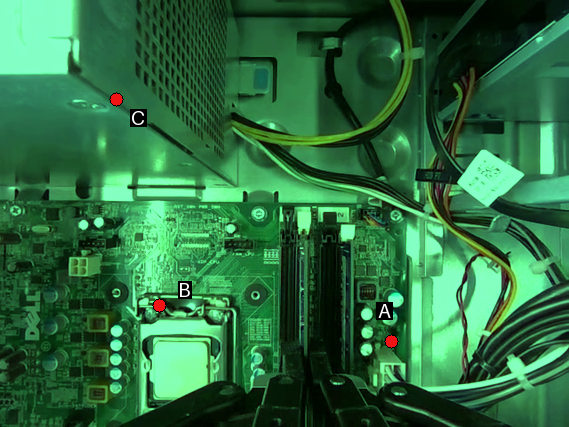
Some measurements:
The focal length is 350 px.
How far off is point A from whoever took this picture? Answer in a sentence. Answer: Its depth is about 18.0 cm.
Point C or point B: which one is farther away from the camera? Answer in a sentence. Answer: The more distant is point B.
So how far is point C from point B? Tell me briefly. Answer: approx 14.5 cm
